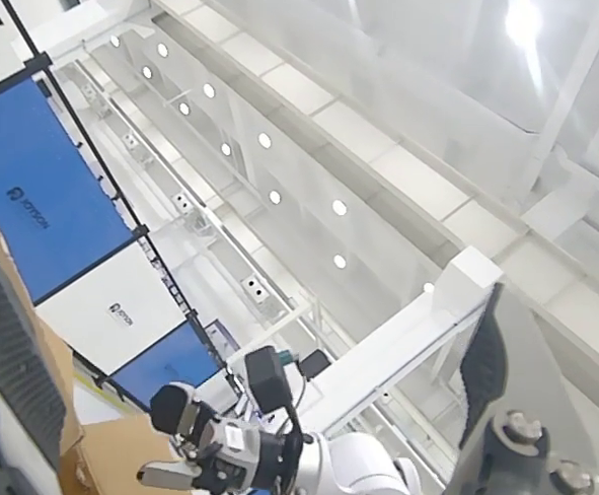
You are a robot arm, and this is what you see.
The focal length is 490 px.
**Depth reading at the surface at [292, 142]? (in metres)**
7.35m

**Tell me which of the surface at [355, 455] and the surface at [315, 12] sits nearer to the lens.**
the surface at [355, 455]

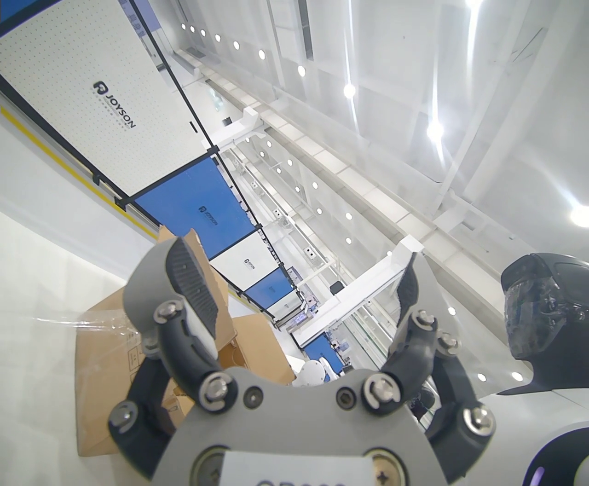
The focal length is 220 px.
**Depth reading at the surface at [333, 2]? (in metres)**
4.24m

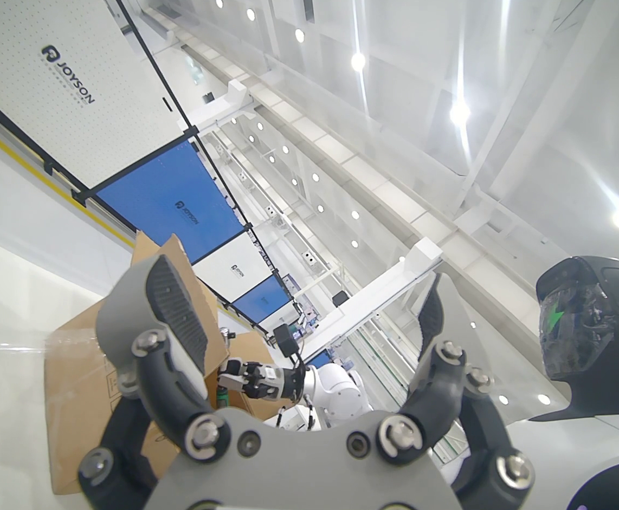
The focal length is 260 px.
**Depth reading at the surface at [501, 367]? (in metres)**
5.66m

